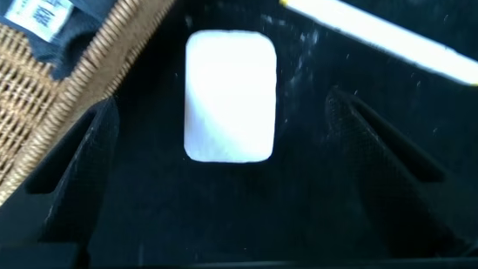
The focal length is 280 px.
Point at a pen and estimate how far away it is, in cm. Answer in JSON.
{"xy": [379, 30], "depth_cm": 19.3}
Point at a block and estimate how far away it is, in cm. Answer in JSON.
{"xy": [231, 95], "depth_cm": 18.1}
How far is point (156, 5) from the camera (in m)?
0.17
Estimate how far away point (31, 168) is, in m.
0.14
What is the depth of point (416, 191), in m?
0.07
